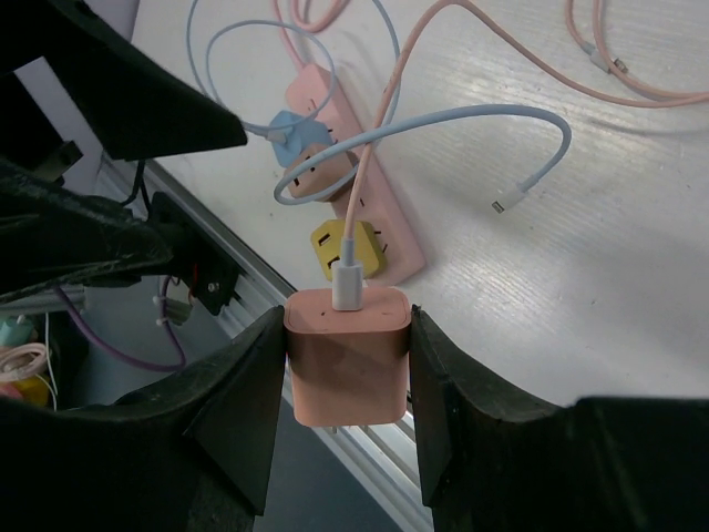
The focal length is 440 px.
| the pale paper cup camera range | not visible |
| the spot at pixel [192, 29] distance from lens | 53.4 cm |
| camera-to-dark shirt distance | not in view |
